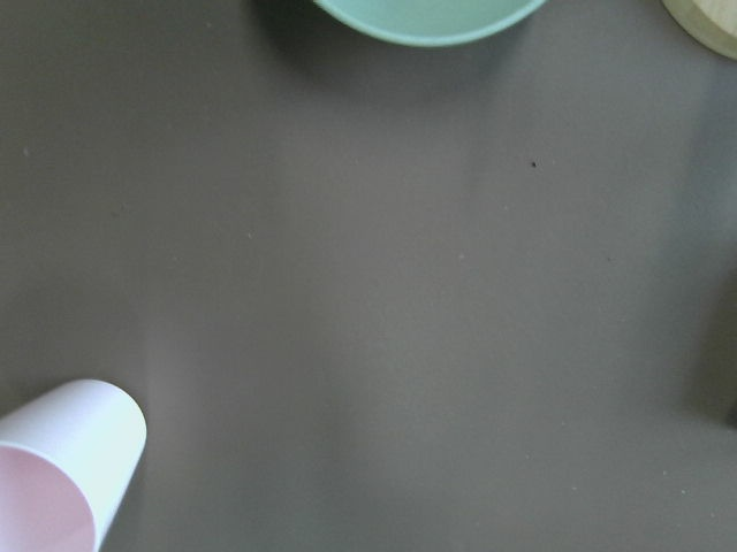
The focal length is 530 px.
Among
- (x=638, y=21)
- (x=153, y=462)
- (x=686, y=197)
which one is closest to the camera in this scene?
(x=638, y=21)

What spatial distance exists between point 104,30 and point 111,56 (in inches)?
0.46

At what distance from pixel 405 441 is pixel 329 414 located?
0.05 metres

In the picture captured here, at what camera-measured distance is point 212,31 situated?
24.8cm

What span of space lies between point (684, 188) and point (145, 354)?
0.29 m

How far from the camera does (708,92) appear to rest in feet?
0.85

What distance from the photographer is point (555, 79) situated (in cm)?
25.7

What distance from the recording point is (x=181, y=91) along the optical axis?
0.25m

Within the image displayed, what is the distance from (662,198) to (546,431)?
0.14m

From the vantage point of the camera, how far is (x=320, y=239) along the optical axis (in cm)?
27.4

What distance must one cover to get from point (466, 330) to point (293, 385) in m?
0.10

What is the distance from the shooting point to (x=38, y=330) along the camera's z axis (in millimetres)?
282

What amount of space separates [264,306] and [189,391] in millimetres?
65

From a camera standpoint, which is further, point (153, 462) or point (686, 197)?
point (153, 462)

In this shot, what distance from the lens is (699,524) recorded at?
322 mm

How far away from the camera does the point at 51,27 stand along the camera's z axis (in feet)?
0.81

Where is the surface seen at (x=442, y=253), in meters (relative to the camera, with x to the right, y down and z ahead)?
(0.038, -0.011, 0.277)

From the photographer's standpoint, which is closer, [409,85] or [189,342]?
[409,85]

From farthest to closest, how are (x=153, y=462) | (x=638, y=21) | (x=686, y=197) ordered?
(x=153, y=462) > (x=686, y=197) > (x=638, y=21)

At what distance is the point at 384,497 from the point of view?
312 millimetres

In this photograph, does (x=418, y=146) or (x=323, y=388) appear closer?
(x=418, y=146)

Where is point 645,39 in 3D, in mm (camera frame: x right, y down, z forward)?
(132, -112, 254)

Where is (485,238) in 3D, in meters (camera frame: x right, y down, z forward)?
(0.060, -0.019, 0.276)
